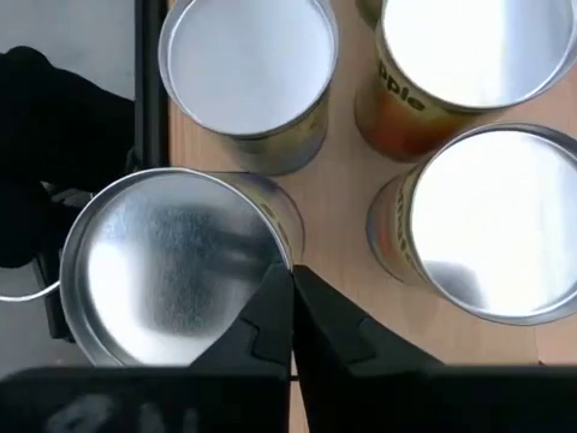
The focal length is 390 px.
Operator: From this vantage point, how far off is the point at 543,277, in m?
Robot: 0.135 m.
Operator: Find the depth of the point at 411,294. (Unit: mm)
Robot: 231 mm.
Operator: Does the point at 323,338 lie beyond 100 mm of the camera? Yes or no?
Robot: No.
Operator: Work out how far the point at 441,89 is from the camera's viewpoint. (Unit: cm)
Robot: 14.0 cm.
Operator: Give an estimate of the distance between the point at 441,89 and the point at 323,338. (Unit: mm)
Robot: 107 mm.
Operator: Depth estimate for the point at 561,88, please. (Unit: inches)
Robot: 10.9 in.
